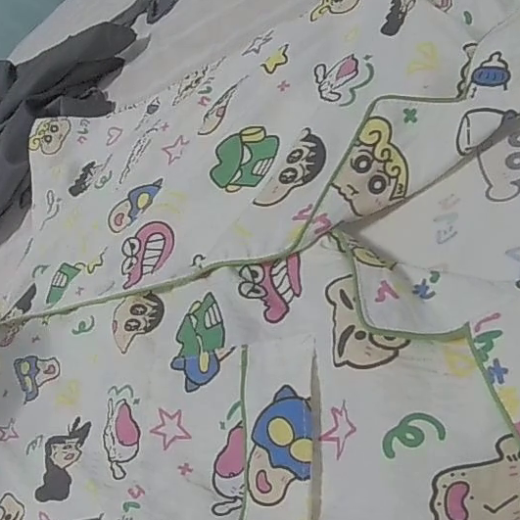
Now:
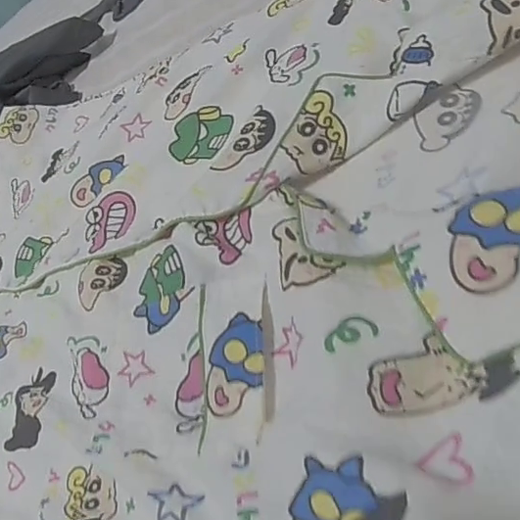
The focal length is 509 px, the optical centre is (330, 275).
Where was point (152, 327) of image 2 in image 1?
[189, 384]
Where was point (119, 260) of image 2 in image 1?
[156, 297]
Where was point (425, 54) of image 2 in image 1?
[501, 75]
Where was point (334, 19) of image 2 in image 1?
[388, 28]
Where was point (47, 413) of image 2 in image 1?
[79, 469]
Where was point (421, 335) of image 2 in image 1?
[495, 438]
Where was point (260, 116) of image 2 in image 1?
[309, 141]
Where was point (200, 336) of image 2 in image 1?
[242, 405]
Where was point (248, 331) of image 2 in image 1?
[295, 409]
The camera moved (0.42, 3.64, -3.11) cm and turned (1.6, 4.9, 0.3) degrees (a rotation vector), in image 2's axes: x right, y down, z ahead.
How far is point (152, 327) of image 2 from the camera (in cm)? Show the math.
Same point in image 1: (189, 384)
Lens distortion: too large to triangulate
Estimated depth ≈ 28.7 cm
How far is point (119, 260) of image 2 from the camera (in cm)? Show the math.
Same point in image 1: (156, 297)
Lens distortion: too large to triangulate
Estimated depth ≈ 33.3 cm
